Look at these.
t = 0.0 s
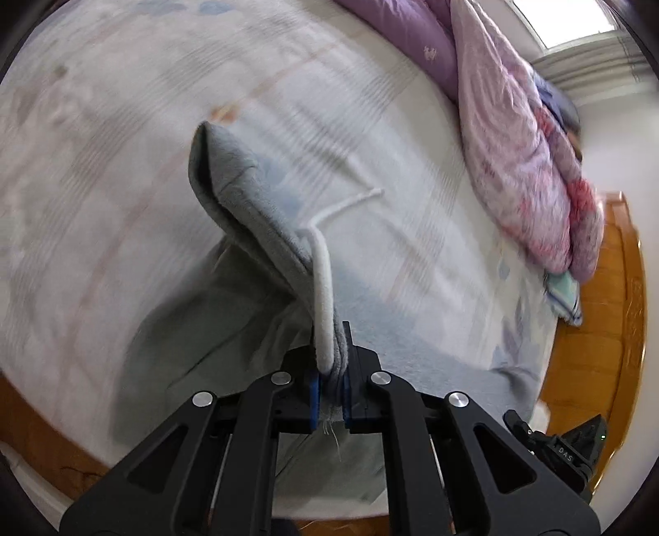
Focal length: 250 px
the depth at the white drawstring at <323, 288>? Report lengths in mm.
approx. 97 mm
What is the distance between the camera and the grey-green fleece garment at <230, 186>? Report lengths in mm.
approx. 100 mm
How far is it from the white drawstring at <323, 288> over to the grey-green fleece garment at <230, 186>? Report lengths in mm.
approx. 60 mm
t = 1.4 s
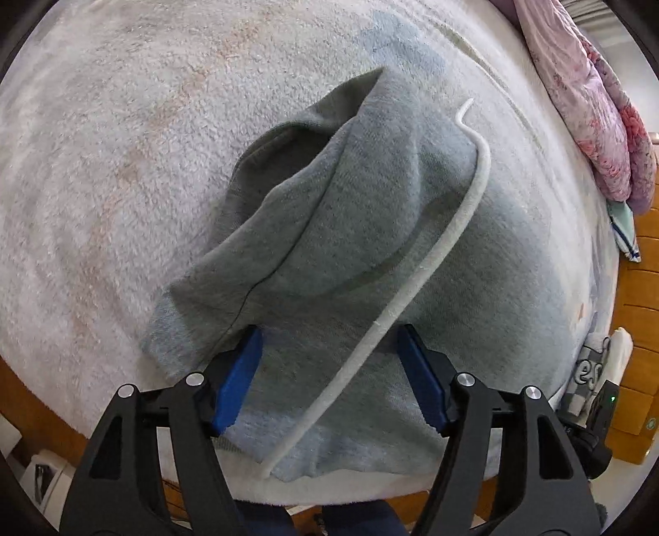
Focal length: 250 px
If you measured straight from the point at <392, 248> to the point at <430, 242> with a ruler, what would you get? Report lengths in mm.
approx. 19 mm
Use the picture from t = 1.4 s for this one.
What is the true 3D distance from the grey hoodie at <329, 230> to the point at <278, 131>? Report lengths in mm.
approx. 53 mm
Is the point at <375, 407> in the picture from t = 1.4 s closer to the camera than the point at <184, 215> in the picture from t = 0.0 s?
yes
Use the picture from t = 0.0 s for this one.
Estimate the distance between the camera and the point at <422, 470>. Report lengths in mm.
approx. 43 mm
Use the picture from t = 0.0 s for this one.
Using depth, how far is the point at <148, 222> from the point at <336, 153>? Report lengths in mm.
approx. 226 mm
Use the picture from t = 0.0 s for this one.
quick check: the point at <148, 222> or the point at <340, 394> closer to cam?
the point at <340, 394>
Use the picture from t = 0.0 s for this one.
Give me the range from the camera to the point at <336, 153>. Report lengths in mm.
approx. 289 mm
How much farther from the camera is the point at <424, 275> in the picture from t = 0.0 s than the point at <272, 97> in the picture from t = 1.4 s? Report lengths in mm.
231 mm
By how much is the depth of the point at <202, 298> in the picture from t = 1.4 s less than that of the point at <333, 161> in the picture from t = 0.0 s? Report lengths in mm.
189 mm
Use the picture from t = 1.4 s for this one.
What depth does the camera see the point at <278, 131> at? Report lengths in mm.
approx. 99 mm
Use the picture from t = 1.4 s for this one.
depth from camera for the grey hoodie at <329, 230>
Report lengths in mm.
approx. 91 mm
